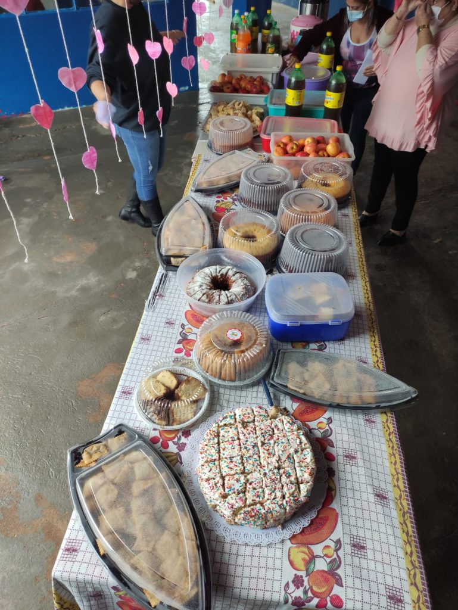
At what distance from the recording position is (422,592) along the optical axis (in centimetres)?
98

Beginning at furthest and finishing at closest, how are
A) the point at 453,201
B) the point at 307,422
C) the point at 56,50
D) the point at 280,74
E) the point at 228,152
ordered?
the point at 56,50
the point at 453,201
the point at 280,74
the point at 228,152
the point at 307,422

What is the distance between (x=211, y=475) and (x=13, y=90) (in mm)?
5734

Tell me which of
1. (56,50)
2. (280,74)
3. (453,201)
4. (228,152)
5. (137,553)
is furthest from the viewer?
(56,50)

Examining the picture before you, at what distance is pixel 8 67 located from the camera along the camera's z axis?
4875mm

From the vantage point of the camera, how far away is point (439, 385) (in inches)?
100

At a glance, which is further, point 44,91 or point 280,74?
point 44,91

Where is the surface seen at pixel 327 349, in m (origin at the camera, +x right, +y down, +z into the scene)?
(0.36, 0.16, 1.48)

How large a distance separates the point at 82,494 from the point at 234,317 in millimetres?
727

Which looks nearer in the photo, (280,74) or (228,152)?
(228,152)

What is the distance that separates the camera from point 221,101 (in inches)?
118

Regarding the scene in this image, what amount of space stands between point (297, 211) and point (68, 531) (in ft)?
4.93

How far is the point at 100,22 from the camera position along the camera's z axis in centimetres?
218

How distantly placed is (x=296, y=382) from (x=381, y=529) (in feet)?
1.52

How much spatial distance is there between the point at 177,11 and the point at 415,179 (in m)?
4.31

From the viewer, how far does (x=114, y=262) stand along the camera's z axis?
3381mm

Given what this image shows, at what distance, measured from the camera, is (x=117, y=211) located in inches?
152

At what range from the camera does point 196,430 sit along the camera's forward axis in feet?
4.09

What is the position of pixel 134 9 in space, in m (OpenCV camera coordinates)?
(-0.52, -1.63, 2.23)

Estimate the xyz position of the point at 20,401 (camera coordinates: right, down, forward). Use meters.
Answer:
(-1.27, 0.59, 2.47)

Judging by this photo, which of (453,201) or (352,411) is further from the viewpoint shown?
(453,201)

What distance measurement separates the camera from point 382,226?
12.0 ft

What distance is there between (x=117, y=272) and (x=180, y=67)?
155 inches
